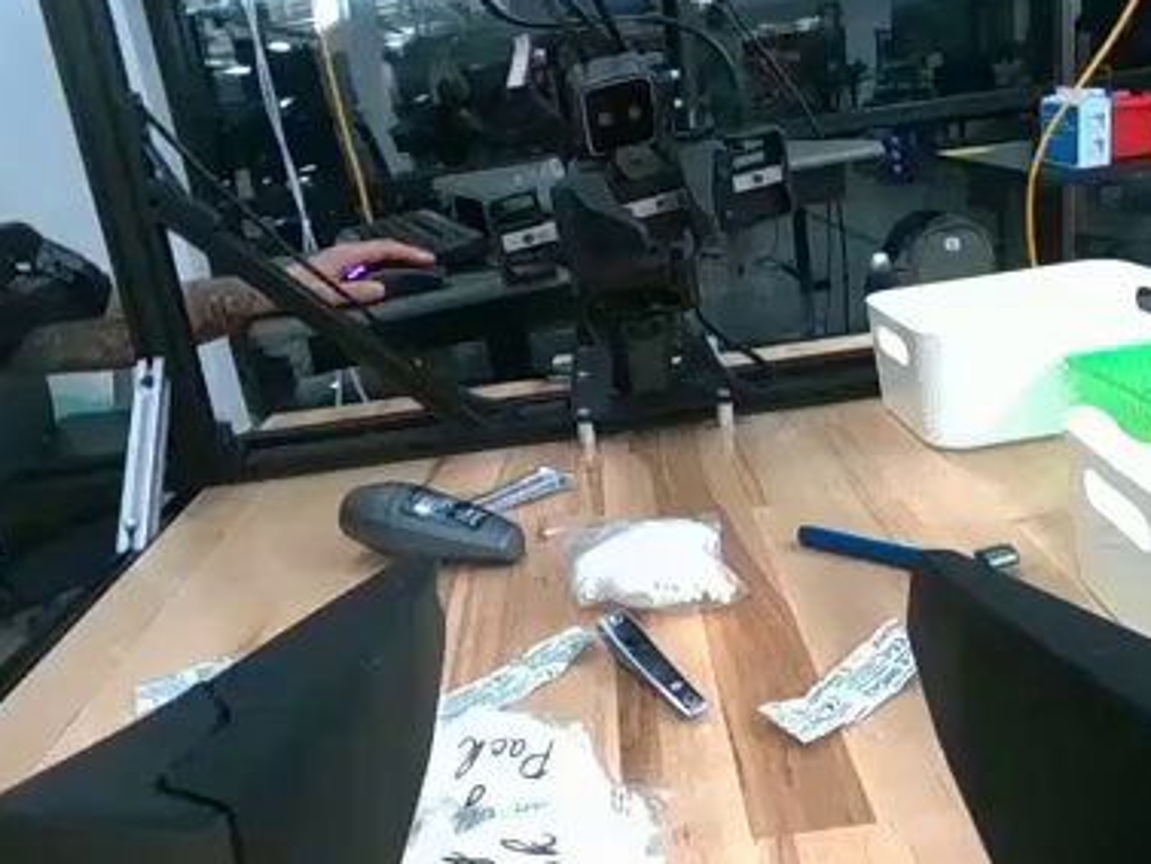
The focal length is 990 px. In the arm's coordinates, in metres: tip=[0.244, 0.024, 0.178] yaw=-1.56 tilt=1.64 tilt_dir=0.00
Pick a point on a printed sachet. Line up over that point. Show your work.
Printed sachet: pixel (505, 847)
Spot straight below the gripper: below the image
Gap right in the image ≈ -0.063 m
Gap up in the image ≈ 0.151 m
Image right, in the arm's axes = (cos(yaw), sin(yaw)) = (cos(-1.56), sin(-1.56)) = (0.011, -1.000)
Image up, in the arm's axes = (-sin(yaw), cos(yaw)) = (1.000, 0.011)
Move = gap right · image right + gap up · image up = -0.063 · (0.011, -1.000) + 0.151 · (1.000, 0.011) = (0.150, 0.065) m
New position = tip + move = (0.244, 0.024) + (0.150, 0.065) = (0.394, 0.089) m
Length of the move = √(0.150² + 0.065²) = 0.163 m
Lined up before the move (within 0.02 m)? 0.163 ≥ 0.02, so no
